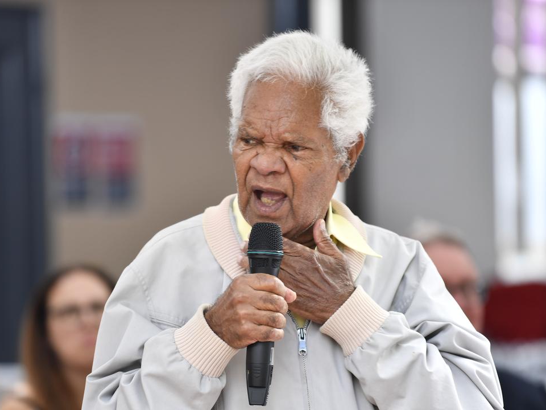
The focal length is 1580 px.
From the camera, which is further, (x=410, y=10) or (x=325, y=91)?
(x=410, y=10)

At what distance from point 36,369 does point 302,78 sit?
2.76 metres

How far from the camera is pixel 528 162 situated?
41.1 feet

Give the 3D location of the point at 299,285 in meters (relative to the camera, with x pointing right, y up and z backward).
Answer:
(0.04, -0.13, -2.52)

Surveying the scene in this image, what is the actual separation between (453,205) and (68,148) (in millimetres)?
2403

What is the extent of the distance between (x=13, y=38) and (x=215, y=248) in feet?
23.2

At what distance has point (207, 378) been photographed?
241 centimetres

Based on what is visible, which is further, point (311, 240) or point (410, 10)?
point (410, 10)

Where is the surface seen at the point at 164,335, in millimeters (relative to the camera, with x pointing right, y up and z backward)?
(-170, -204, -2470)

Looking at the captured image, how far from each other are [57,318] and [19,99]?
14.9 ft

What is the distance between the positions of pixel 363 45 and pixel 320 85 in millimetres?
6954

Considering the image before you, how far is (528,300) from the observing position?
31.1ft

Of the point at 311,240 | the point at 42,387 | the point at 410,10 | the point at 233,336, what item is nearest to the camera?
the point at 233,336

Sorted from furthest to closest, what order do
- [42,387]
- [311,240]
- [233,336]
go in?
[42,387]
[311,240]
[233,336]

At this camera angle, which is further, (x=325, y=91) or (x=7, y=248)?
(x=7, y=248)

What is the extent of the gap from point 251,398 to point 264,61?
0.59m

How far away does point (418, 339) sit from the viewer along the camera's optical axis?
2523mm

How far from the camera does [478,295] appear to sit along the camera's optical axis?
550cm

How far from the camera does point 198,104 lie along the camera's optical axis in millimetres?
10351

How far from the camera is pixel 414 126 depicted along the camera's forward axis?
31.1 ft

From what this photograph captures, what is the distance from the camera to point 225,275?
266 cm

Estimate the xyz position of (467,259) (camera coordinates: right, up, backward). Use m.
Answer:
(0.68, -0.19, -5.49)

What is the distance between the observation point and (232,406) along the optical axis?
8.29ft
